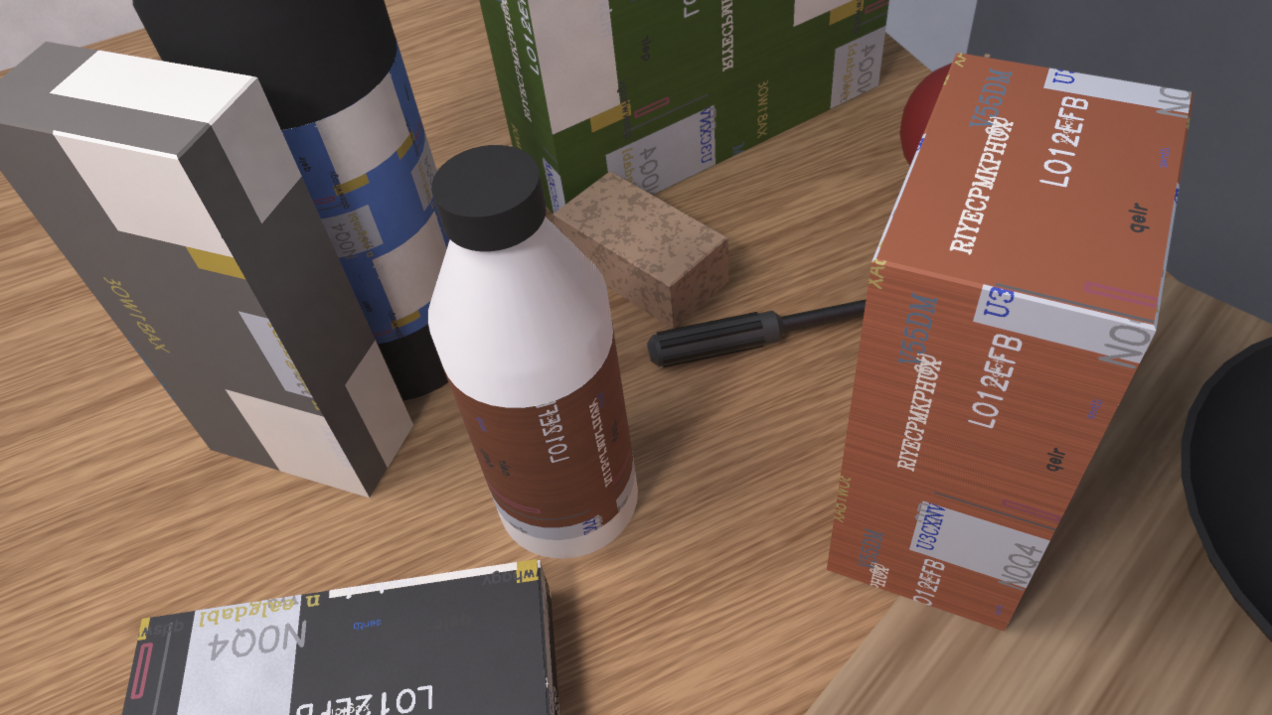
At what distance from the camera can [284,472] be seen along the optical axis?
0.42m

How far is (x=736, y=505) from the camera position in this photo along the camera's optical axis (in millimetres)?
391

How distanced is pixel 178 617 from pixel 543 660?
13.4 centimetres

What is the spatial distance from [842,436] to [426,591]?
178 millimetres

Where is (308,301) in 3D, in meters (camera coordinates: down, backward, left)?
(-0.019, -0.338, 0.113)

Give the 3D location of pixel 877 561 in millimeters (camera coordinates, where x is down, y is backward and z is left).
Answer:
(72, -348, -86)

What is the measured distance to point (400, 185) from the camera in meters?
0.36

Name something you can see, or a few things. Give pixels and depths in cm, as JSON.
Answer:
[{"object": "screwdriver", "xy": [739, 333], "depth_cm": 43.0}, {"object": "bottle", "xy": [531, 357], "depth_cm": 29.1}]

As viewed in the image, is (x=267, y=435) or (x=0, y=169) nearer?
(x=0, y=169)

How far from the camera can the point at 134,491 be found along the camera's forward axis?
1.378 ft

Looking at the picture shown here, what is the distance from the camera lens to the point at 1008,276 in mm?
233

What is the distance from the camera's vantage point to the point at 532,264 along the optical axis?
0.921 ft

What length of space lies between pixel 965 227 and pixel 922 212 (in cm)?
1.1

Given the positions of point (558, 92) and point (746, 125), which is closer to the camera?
point (558, 92)

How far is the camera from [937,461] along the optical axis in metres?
0.29

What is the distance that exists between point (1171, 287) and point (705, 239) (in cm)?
21.0

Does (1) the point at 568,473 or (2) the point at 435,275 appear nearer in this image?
(1) the point at 568,473

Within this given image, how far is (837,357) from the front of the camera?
0.43 meters
